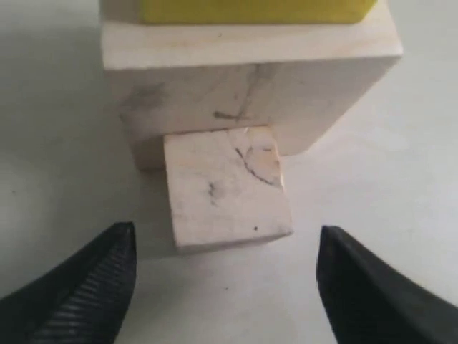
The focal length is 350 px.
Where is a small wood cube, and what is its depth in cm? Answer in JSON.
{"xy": [230, 202], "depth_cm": 11.6}
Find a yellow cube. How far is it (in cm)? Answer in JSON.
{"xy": [154, 11], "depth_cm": 8.4}
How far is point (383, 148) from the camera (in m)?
0.176
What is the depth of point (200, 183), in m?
0.117
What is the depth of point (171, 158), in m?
0.118
